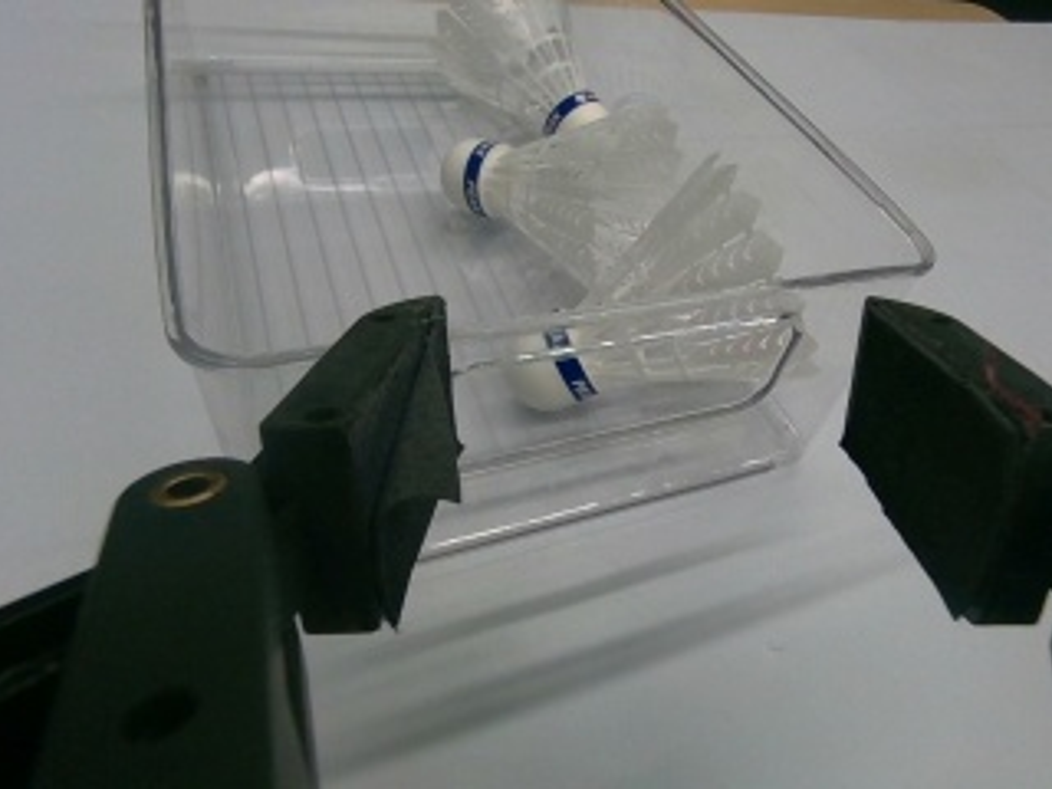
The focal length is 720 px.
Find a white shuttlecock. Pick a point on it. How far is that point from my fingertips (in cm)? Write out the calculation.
Where the fingertips would meet: pixel (650, 364), depth ~ 10.8 cm
White shuttlecock: pixel (504, 54), depth ~ 27.8 cm
Ahead = object depth - fingertip depth = 27.8 - 10.8 = 17.0 cm
Right of the fingertips ~ -5.0 cm
Down from the fingertips ~ -12.9 cm
Total distance = sqrt(ahead**2 + right**2 + down**2) = sqrt(17.0**2 + (-5.0)**2 + (-12.9)**2) = 21.9 cm
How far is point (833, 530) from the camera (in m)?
0.205
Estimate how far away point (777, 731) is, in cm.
16.3
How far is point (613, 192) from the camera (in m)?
0.211
